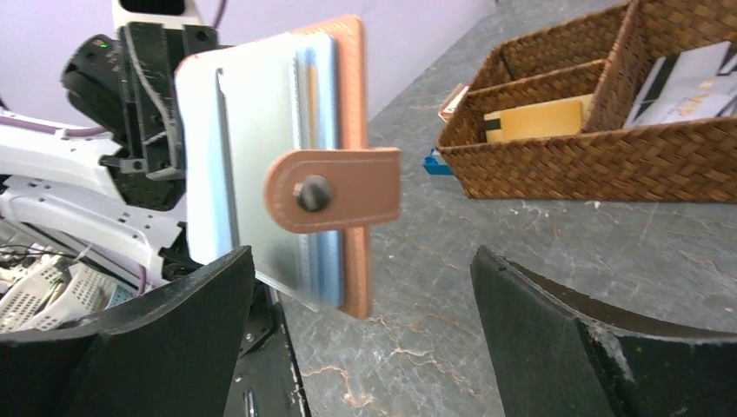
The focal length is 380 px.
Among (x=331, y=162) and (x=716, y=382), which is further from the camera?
(x=331, y=162)

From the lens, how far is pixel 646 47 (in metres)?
0.38

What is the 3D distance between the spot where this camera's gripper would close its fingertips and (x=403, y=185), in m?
0.40

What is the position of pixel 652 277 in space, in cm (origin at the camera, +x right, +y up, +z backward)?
(20.3, -4.8, -26.4)

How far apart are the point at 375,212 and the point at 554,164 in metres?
0.27

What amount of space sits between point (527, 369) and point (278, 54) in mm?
121

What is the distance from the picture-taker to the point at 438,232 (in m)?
0.43

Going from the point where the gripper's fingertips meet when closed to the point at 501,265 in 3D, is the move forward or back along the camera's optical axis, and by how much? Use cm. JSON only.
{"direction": "back", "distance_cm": 3.2}

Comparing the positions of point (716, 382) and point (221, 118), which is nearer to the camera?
point (716, 382)

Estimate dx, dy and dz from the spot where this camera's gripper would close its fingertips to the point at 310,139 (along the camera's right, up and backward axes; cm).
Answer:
(-1.7, 4.0, 2.5)

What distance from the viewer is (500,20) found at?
70.6 centimetres

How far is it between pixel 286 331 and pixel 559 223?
34.4 cm

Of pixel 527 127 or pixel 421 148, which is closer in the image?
pixel 527 127

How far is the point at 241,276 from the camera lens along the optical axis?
0.426 feet

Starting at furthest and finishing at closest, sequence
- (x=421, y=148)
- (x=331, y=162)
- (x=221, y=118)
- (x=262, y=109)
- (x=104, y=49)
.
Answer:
(x=421, y=148) > (x=104, y=49) > (x=221, y=118) > (x=262, y=109) > (x=331, y=162)

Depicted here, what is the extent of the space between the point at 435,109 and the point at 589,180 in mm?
352

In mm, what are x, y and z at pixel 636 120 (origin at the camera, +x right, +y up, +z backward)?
(243, 81, -335)

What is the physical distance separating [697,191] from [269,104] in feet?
1.01

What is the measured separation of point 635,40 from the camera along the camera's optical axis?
1.185 ft

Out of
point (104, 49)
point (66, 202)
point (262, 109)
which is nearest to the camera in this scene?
point (262, 109)

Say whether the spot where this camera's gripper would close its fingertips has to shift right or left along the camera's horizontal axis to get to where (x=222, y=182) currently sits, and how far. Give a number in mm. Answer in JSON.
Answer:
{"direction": "left", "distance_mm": 63}

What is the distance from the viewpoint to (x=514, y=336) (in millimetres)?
104

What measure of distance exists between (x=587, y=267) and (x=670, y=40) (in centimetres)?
25.9

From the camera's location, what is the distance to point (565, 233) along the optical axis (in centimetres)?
32.9

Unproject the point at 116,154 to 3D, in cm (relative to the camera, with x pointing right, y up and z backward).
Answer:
(-23.6, 5.3, -35.2)

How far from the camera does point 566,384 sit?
7.8 cm

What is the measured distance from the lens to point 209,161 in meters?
0.17
